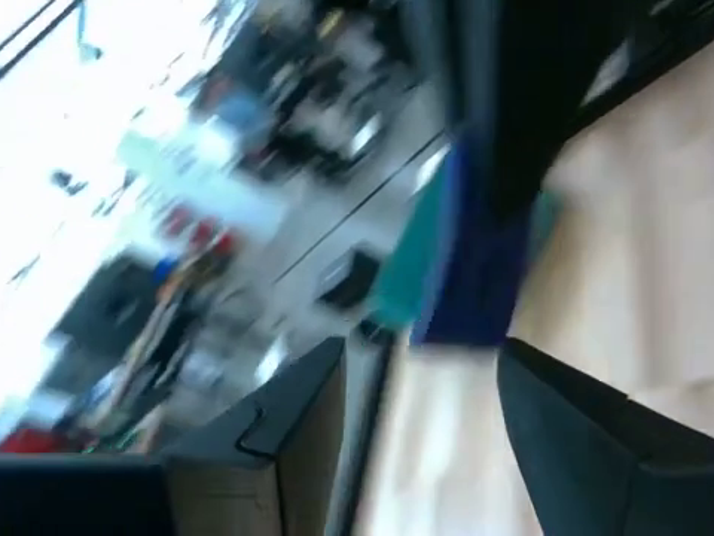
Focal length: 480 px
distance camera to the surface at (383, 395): 0.563 meters
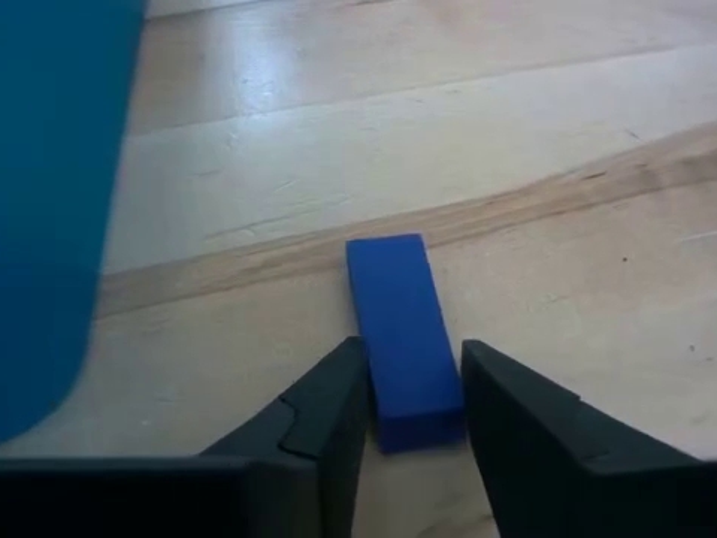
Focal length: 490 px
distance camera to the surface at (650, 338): 0.117 meters
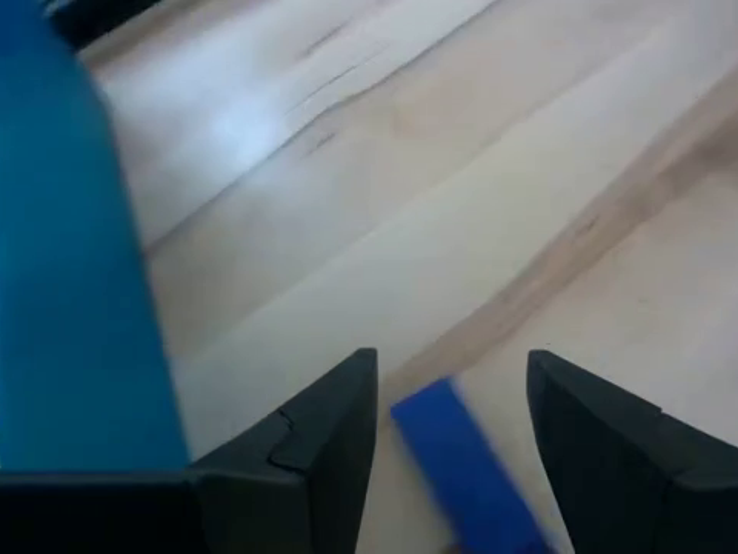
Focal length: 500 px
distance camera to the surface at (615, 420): 0.069 meters
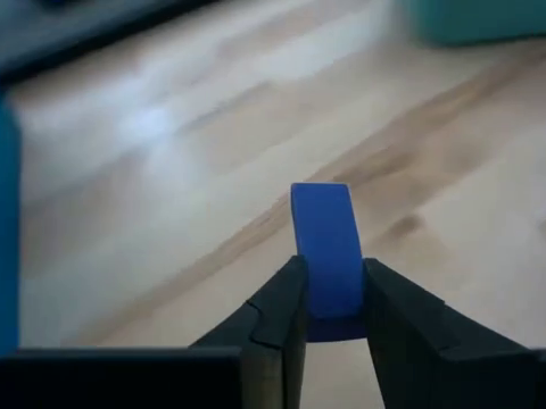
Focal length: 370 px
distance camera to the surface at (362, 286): 0.098 meters
